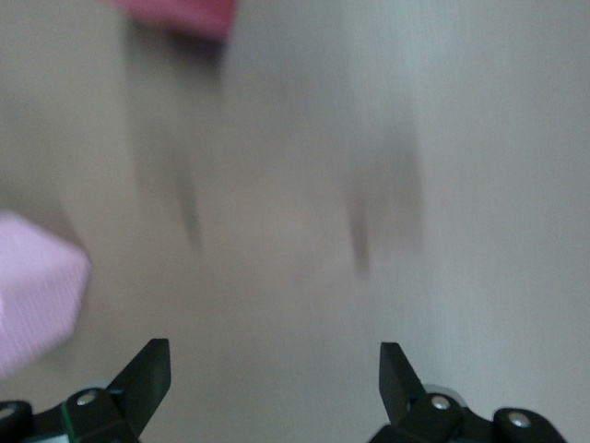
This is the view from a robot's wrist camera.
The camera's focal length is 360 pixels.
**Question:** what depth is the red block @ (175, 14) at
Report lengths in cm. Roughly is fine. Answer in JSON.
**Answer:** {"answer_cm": 15}

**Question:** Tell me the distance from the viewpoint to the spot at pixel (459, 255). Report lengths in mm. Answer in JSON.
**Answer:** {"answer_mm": 188}

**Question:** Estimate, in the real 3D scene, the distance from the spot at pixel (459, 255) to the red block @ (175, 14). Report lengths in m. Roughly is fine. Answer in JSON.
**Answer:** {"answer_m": 0.18}

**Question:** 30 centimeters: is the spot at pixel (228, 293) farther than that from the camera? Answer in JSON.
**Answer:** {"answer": false}

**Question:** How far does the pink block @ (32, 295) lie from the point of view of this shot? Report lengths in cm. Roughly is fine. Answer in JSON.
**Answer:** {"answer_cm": 19}

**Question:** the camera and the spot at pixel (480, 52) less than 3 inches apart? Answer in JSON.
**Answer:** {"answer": false}

